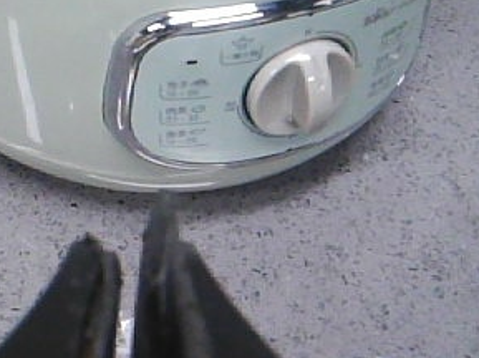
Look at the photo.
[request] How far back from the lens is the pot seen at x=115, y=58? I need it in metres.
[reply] 0.256 m
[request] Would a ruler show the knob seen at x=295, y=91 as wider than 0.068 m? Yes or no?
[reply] No
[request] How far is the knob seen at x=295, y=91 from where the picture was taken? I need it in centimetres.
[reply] 26.5 cm
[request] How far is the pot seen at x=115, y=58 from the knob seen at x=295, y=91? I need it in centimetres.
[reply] 6.0 cm
